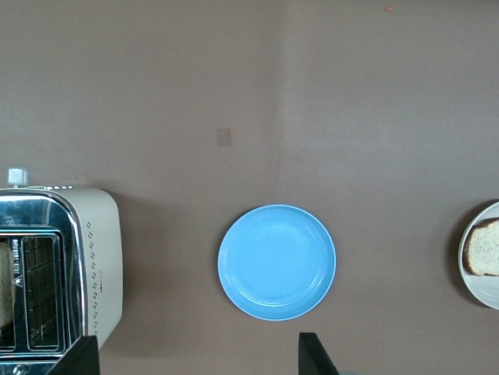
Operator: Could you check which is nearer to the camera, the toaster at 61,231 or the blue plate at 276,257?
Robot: The nearer one is the toaster.
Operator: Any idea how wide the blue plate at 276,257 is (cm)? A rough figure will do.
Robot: I'd put it at 20 cm.
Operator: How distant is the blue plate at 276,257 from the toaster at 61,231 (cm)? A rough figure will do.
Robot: The distance is about 34 cm.
